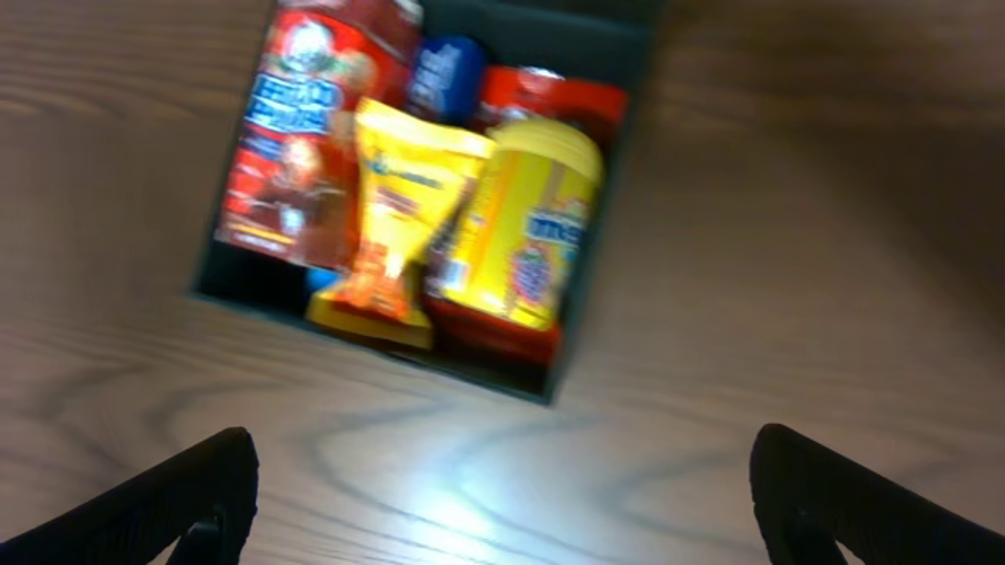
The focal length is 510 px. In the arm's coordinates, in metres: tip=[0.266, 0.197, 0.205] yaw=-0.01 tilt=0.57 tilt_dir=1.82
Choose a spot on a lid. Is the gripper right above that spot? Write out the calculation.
Lid: pixel (545, 138)
Going straight down, the gripper lands at: (559, 381)
Offset right in the image ≈ 0.000 m
Offset up in the image ≈ 0.118 m
Image right, in the arm's axes = (cos(yaw), sin(yaw)) = (cos(-0.01), sin(-0.01)) = (1.000, -0.010)
Image up, in the arm's axes = (-sin(yaw), cos(yaw)) = (0.010, 1.000)
Move = offset right × image right + offset up × image up = 0.000 × (1.000, -0.010) + 0.118 × (0.010, 1.000) = (0.001, 0.118) m
Target = tip + move = (0.266, 0.197) + (0.001, 0.118) = (0.267, 0.315) m
Length of the move = √(0.001² + 0.118²) = 0.118 m
Lined up (within 0.02 m)? 0.118 ≥ 0.02, so no
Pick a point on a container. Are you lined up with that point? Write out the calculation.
Container: pixel (584, 38)
Going straight down, the gripper lands at: (559, 381)
Offset right in the image ≈ 0.019 m
Offset up in the image ≈ 0.186 m
Image right, in the arm's axes = (cos(yaw), sin(yaw)) = (cos(-0.01), sin(-0.01)) = (1.000, -0.010)
Image up, in the arm's axes = (-sin(yaw), cos(yaw)) = (0.010, 1.000)
Move = offset right × image right + offset up × image up = 0.019 × (1.000, -0.010) + 0.186 × (0.010, 1.000) = (0.021, 0.186) m
Target = tip + move = (0.266, 0.197) + (0.021, 0.186) = (0.287, 0.383) m
Length of the move = √(0.021² + 0.186²) = 0.187 m
Lined up (within 0.02 m)? 0.187 ≥ 0.02, so no
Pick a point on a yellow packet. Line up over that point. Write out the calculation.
Yellow packet: pixel (424, 157)
Going straight down, the gripper lands at: (559, 381)
Offset right in the image ≈ -0.062 m
Offset up in the image ≈ 0.116 m
Image right, in the arm's axes = (cos(yaw), sin(yaw)) = (cos(-0.01), sin(-0.01)) = (1.000, -0.010)
Image up, in the arm's axes = (-sin(yaw), cos(yaw)) = (0.010, 1.000)
Move = offset right × image right + offset up × image up = -0.062 × (1.000, -0.010) + 0.116 × (0.010, 1.000) = (-0.061, 0.117) m
Target = tip + move = (0.266, 0.197) + (-0.061, 0.117) = (0.205, 0.314) m
Length of the move = √((-0.061)² + 0.117²) = 0.132 m
Lined up before the move (within 0.02 m)? 0.132 ≥ 0.02, so no
